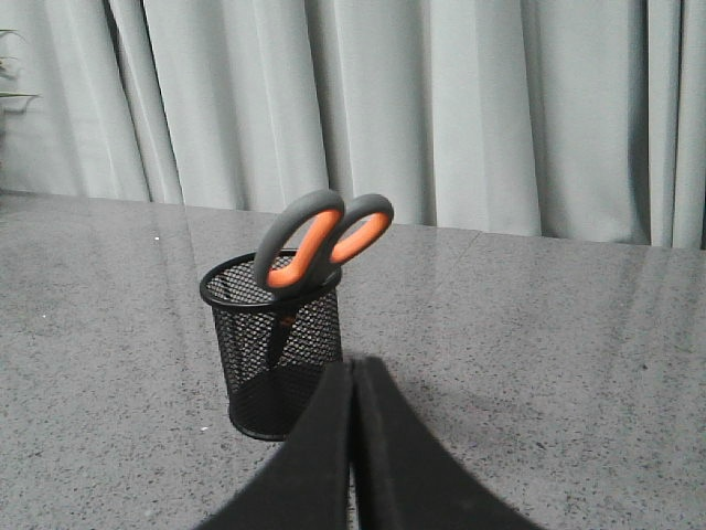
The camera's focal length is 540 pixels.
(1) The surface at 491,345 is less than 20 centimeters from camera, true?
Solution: No.
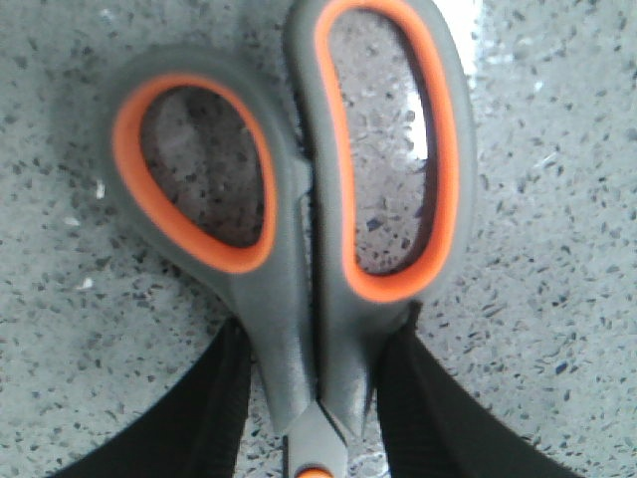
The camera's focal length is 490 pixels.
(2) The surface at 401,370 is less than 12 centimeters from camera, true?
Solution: Yes.
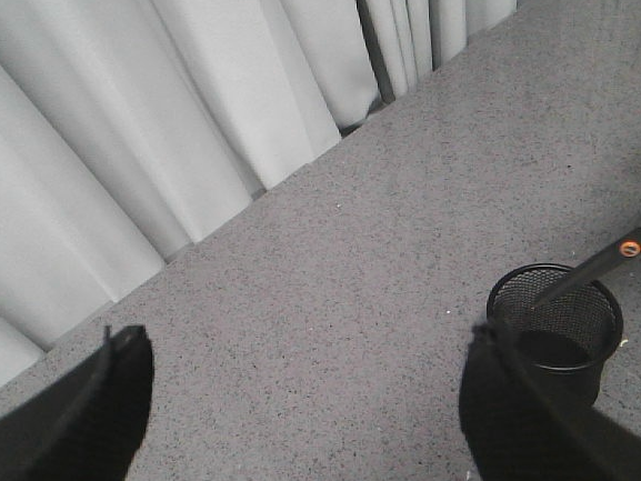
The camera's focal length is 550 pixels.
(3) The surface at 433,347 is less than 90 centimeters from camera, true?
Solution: Yes.
